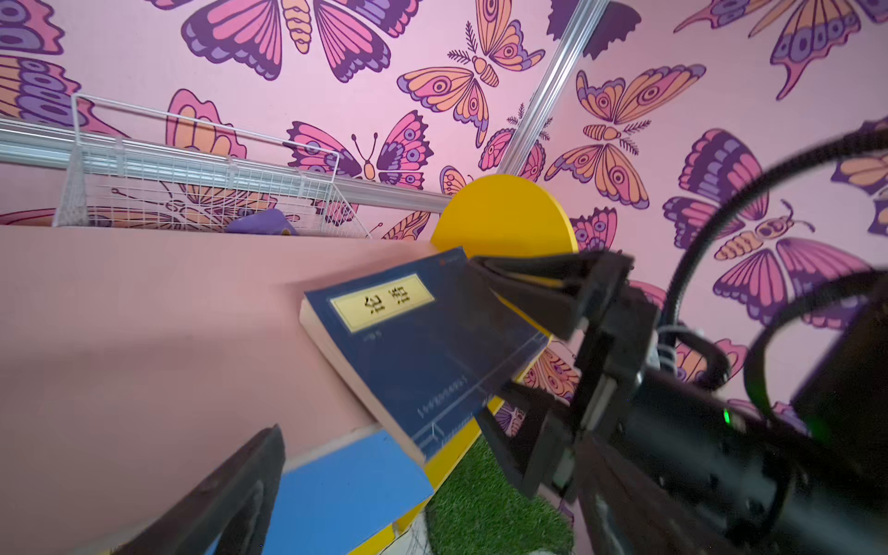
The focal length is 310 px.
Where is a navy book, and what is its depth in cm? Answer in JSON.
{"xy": [414, 332], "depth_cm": 23.8}
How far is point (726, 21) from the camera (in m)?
0.458
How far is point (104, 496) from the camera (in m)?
0.123
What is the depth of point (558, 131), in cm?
64.6
